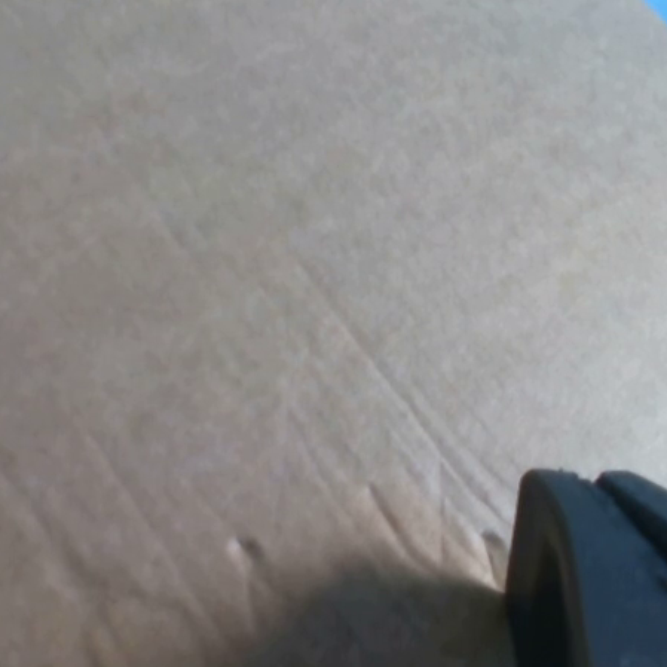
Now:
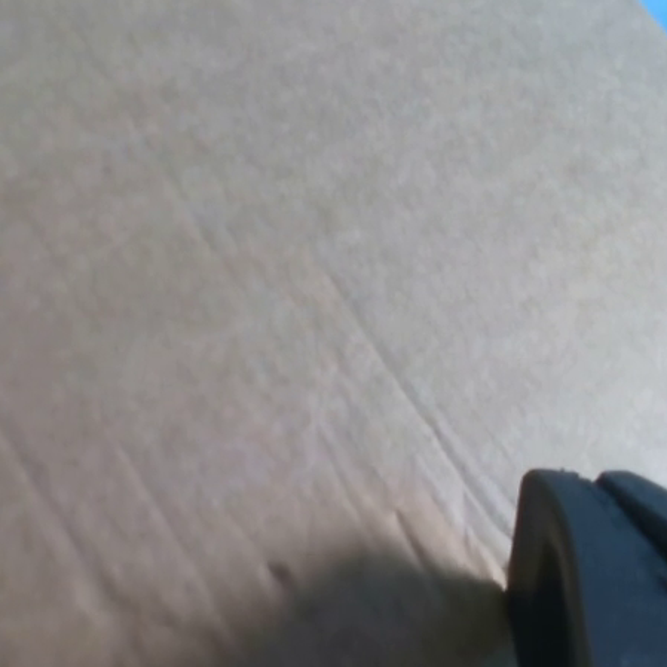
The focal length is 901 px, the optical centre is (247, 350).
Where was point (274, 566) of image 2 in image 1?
[243, 540]
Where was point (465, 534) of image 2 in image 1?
[442, 504]
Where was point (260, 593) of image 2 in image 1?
[230, 566]
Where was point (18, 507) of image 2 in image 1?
out of view
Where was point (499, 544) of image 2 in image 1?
[478, 512]
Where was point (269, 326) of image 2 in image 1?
[239, 314]
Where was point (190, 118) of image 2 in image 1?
[159, 124]
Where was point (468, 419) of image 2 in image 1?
[445, 394]
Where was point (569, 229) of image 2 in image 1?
[552, 206]
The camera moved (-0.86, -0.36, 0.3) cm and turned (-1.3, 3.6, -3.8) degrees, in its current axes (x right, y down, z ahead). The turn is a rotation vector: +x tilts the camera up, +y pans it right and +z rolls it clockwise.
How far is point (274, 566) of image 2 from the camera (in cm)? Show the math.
Match in image 1: (243, 540)
Lens distortion: small
Corrected for the turn = (243, 540) rotated by (1.3, -3.6, 3.8) degrees = (175, 517)
Parallax in x = 175 − 274 = -99 px
Pixels from centre = 175 − 247 = -72 px
Depth = (focal length × move right − pixels from centre × move ahead) / parallax = (901 × (-0.86) − (-72) × 0.3) / (-99) = (-774.86 − (-21.6)) / (-99) = -753.26 / (-99) = 7.6 cm
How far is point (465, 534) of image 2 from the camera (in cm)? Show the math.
Match in image 1: (442, 504)
Lens distortion: small
Corrected for the turn = (442, 504) rotated by (1.3, -3.6, 3.8) degrees = (373, 492)
Parallax in x = 373 − 465 = -92 px
Pixels from centre = 373 − 247 = 126 px
Depth = (focal length × move right − pixels from centre × move ahead) / parallax = (901 × (-0.86) − 126 × 0.3) / (-92) = (-774.86 − 37.8) / (-92) = -812.66 / (-92) = 8.8 cm
